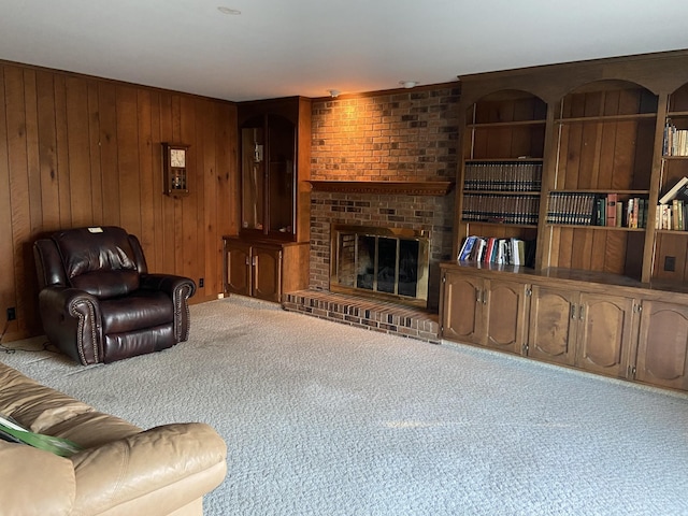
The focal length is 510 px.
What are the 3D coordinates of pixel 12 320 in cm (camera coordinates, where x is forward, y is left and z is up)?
(452, 292, -55)

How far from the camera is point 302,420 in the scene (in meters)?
3.08

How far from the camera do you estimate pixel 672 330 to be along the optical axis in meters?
3.56

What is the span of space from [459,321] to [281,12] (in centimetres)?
291

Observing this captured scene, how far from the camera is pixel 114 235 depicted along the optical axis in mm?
4703

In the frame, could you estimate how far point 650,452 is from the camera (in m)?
2.82

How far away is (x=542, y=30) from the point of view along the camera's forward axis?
3186mm

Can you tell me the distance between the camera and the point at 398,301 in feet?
17.8

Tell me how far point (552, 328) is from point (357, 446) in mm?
2065

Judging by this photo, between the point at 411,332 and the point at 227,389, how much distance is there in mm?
1955

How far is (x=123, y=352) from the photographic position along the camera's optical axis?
4.01 meters

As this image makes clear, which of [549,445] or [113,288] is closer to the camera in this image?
[549,445]

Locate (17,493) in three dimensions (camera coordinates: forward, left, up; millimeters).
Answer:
(1073, 681, -493)

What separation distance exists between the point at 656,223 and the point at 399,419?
96.8 inches

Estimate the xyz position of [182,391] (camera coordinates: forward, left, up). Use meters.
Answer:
(3.48, 1.09, -0.91)

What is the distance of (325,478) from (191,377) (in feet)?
5.35

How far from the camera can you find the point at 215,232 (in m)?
6.23

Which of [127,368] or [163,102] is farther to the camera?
[163,102]

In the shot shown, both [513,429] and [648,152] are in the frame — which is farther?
[648,152]

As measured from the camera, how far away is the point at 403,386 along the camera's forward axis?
12.0 ft

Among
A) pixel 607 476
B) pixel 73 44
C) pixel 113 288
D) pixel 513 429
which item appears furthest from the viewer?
pixel 113 288

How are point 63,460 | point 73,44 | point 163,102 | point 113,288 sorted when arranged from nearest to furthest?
point 63,460 < point 73,44 < point 113,288 < point 163,102

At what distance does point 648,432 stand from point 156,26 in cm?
389
